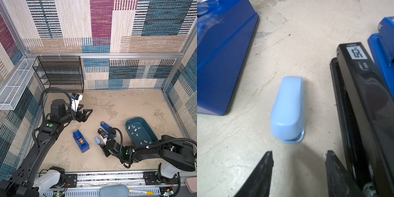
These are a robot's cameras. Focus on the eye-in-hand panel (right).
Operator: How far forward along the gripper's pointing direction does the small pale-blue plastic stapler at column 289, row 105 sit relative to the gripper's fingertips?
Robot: 2.6cm
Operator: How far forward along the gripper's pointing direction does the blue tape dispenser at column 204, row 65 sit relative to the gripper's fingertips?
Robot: 4.4cm
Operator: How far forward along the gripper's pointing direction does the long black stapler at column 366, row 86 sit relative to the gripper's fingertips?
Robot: 2.6cm
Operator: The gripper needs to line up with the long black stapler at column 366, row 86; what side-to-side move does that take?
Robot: 5.4cm right
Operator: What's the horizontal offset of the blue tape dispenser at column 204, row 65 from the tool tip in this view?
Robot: 8.1cm left
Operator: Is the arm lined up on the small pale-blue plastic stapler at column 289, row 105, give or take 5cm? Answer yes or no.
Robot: yes
